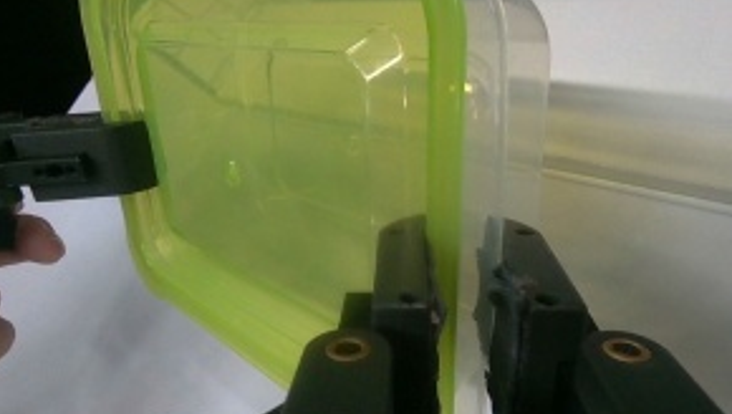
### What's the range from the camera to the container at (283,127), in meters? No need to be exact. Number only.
0.17

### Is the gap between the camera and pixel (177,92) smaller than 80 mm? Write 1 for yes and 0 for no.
0

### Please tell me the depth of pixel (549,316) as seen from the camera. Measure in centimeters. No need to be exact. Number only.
7

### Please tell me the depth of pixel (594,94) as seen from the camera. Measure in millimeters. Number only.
197

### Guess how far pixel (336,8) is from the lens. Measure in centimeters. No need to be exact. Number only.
14

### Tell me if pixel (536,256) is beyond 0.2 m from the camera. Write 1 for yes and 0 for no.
0

